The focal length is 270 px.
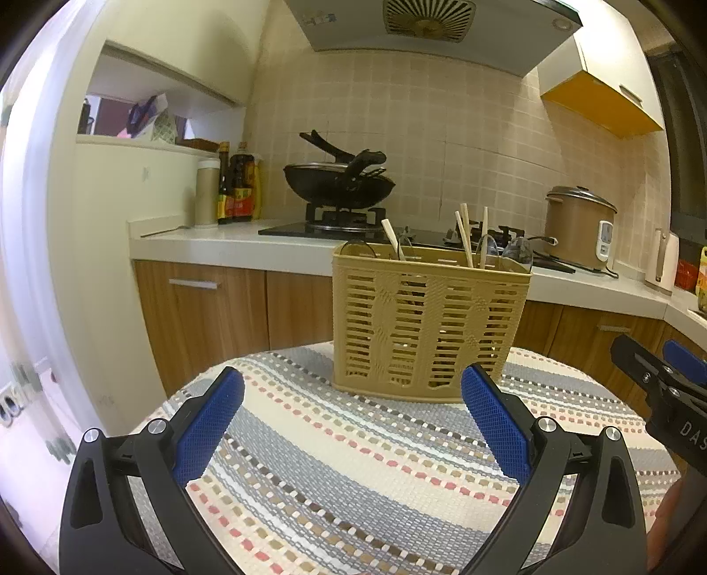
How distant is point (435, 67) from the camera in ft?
2.500

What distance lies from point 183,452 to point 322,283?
41.9cm

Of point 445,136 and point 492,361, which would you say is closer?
point 492,361

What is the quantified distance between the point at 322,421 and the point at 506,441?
19.9 centimetres

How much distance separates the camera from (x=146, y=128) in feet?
1.824

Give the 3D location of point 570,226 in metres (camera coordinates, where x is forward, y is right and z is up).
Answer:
(0.618, 0.665, 0.205)

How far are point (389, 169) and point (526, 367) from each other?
840 mm

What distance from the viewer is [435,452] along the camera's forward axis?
19.8 cm

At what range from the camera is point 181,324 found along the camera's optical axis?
553 millimetres

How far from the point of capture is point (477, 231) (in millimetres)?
691

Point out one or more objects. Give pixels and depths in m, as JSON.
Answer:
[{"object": "striped woven mat", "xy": [363, 465], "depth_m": 0.188}, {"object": "black wok", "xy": [340, 182], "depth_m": 0.585}, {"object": "tan slotted utensil basket", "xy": [424, 323], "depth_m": 0.232}]

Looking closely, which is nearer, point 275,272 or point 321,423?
point 321,423

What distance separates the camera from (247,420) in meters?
0.224

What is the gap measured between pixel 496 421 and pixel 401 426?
0.580 ft

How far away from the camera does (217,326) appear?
53.8cm

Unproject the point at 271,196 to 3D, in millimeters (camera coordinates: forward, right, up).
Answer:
(1005, -326, 387)

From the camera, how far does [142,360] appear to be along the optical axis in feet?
1.849

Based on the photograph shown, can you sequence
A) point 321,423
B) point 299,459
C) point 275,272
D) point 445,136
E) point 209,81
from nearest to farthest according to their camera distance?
point 299,459 → point 321,423 → point 275,272 → point 209,81 → point 445,136
